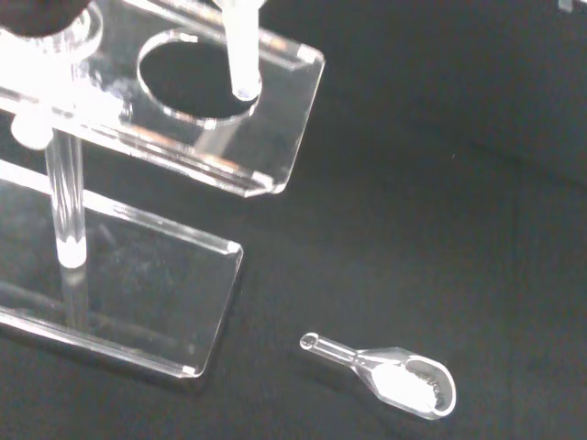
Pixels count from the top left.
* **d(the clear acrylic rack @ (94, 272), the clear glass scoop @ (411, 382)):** 21.6cm
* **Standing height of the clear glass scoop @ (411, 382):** 2.5cm
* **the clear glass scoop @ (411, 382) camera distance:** 36.9cm
